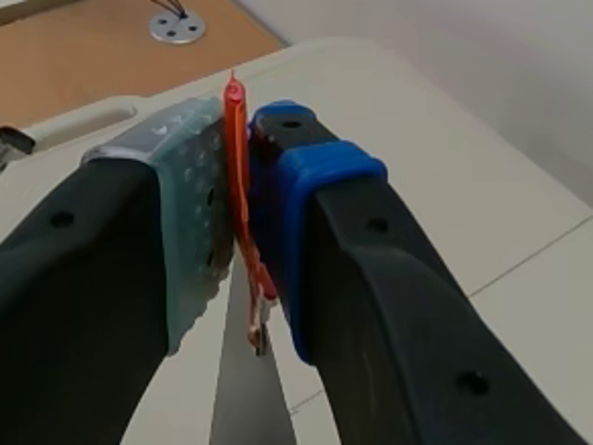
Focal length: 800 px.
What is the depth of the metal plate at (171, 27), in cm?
106.2
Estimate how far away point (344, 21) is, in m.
0.946
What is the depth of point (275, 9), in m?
1.053
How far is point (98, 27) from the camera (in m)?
1.054
